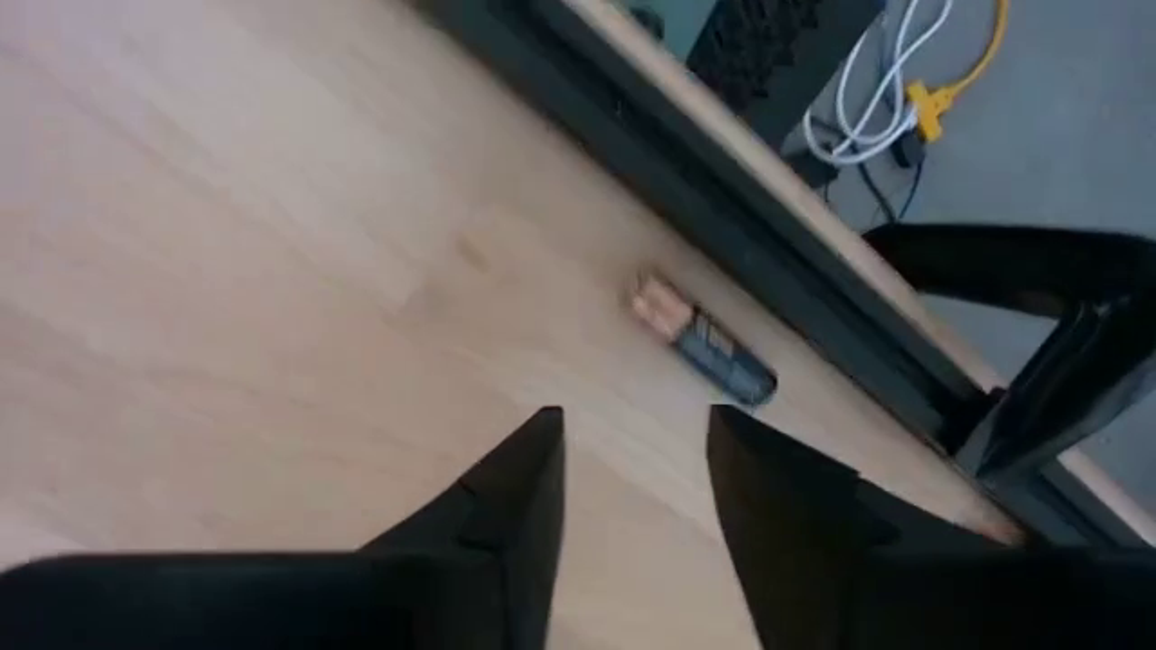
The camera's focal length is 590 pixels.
1. Compute the real length of the dark battery. Give it in cm. No need to be exact.
5
2. Would you say the dark battery is wider than 3 centimetres? Return a boolean.
False
